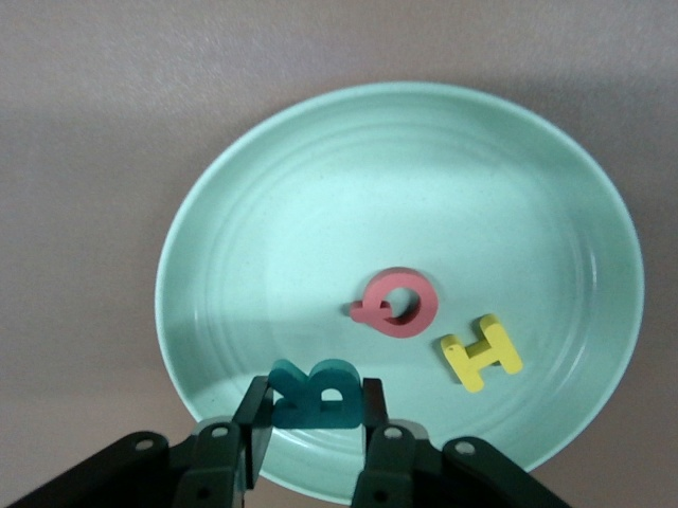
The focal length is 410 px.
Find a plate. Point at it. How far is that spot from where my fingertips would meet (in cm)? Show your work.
Where the fingertips would meet: pixel (316, 413), depth ≈ 16.4 cm
Plate: pixel (446, 182), depth ≈ 16.9 cm
Forward = object depth − fingertip depth = 16.9 − 16.4 = 0.5 cm
Right of the fingertips ≈ 5.3 cm
Down from the fingertips ≈ -9.4 cm
Total distance = √(forward² + right² + down²) = √(0.5² + 5.3² + (-9.4)²) = 10.8 cm
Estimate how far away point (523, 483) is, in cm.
9.5
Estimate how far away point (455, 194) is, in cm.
17.1
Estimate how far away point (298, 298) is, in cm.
19.1
